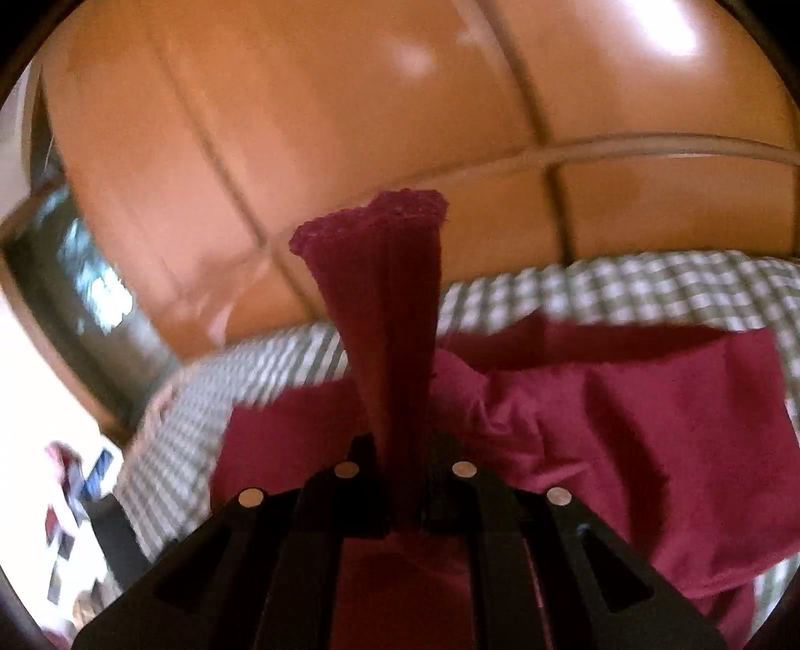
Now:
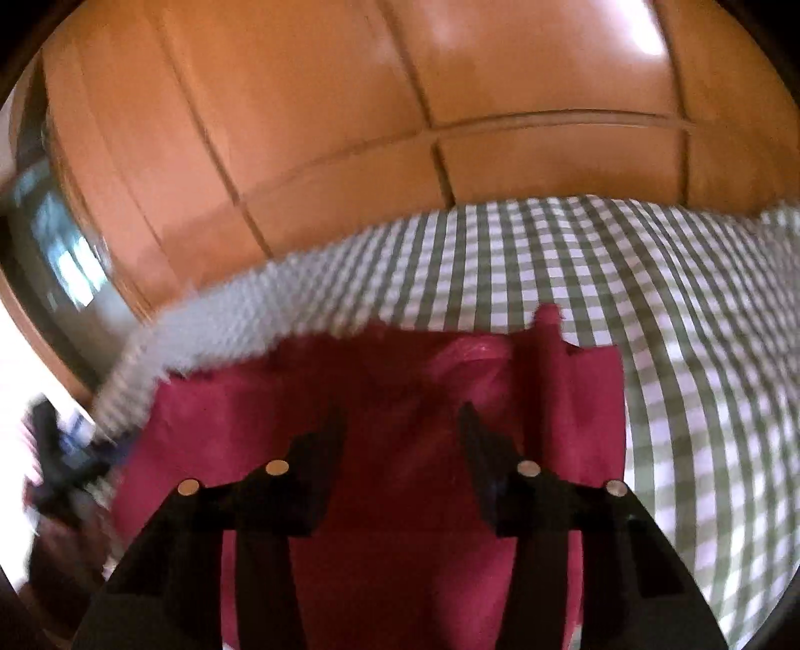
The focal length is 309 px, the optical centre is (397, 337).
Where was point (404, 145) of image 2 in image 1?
[503, 167]
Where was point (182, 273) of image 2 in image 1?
[205, 322]
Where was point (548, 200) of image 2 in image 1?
[685, 254]
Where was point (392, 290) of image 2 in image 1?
hidden
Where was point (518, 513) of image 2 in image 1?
on the gripper
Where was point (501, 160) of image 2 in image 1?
[631, 196]
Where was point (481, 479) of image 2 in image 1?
on the gripper
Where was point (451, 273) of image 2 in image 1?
hidden
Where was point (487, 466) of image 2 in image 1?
on the gripper
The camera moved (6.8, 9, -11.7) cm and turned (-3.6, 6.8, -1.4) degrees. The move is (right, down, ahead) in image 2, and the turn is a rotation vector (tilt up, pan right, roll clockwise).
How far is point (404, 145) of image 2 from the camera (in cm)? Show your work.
Same point in image 1: (503, 167)
Lens distortion: too large to triangulate
Depth by eye ~ 37.4 cm
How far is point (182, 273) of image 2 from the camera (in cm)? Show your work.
Same point in image 1: (205, 322)
Lens distortion: too large to triangulate
Depth by eye ~ 69.0 cm
